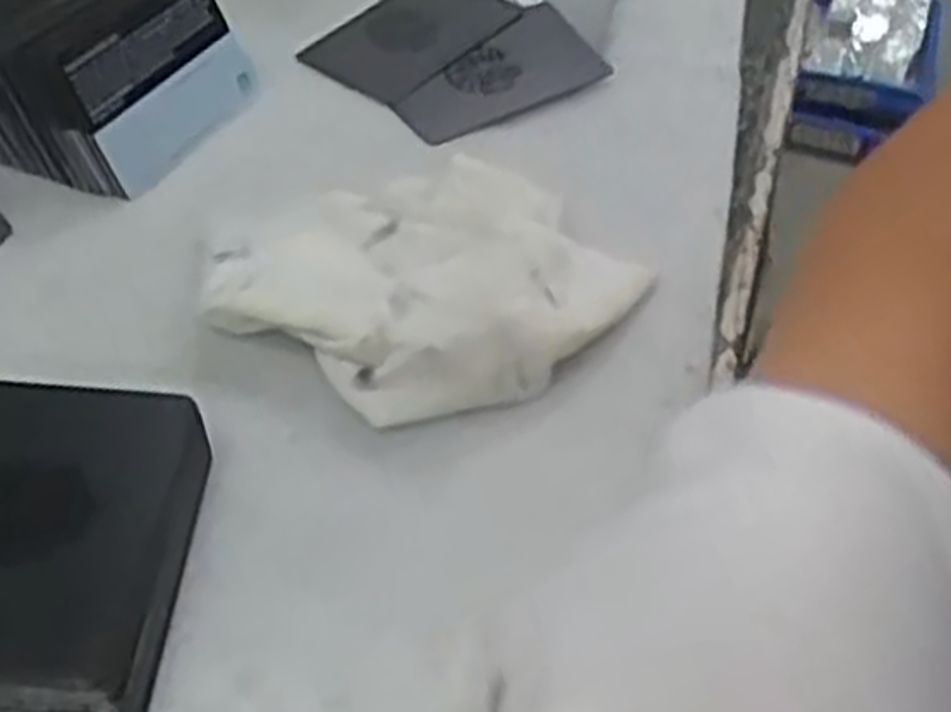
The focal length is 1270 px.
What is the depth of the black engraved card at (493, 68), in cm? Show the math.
Opposite edges: (427, 143), (579, 34)
Physical size ≈ 7.5 cm
Apparent size = √((579 - 427)² + (143 - 34)²) = 187 px
Distance = focal length · physical size / apparent size = 1270 · 7.5 / 187 = 50.9 cm
